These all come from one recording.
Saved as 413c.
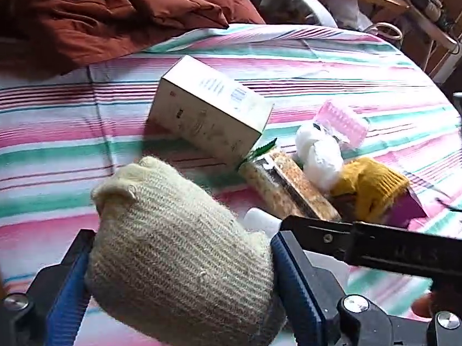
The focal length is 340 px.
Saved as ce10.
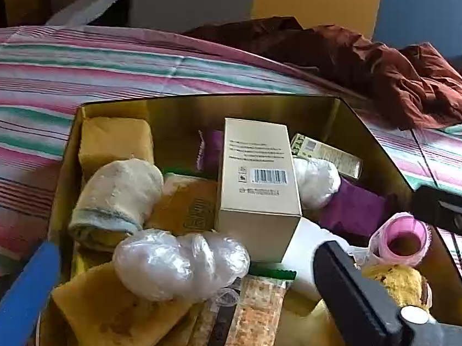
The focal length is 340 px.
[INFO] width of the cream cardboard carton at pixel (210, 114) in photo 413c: 9.8 cm.
